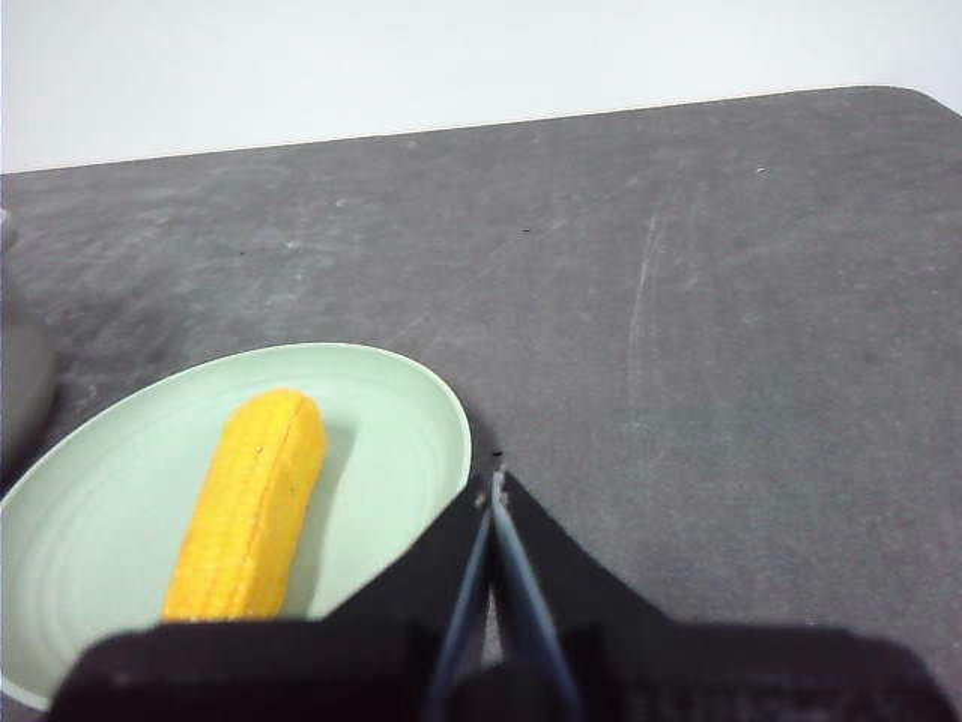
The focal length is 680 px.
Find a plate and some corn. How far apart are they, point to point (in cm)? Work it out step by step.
Plate: pixel (429, 397), depth ~ 32.1 cm
Corn: pixel (253, 504), depth ~ 25.0 cm
Difference across the image ~ 6.7 cm
Depth difference = 32.1 - 25.0 = 7.1 cm
Total distance = sqrt(difference across the image**2 + depth difference**2) = sqrt(6.7**2 + 7.1**2) = 9.8 cm
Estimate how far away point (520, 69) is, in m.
0.719
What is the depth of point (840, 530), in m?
0.255
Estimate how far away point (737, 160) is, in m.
0.572
